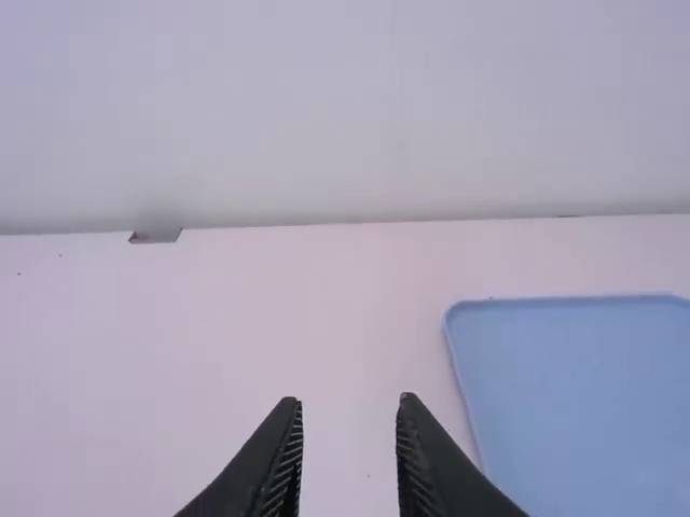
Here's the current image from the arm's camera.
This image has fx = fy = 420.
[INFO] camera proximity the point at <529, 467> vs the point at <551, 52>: the point at <529, 467>
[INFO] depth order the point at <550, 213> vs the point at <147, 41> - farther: the point at <550, 213>
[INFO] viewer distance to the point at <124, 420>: 344 mm
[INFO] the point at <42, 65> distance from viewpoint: 478 mm
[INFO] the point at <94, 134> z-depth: 525 mm
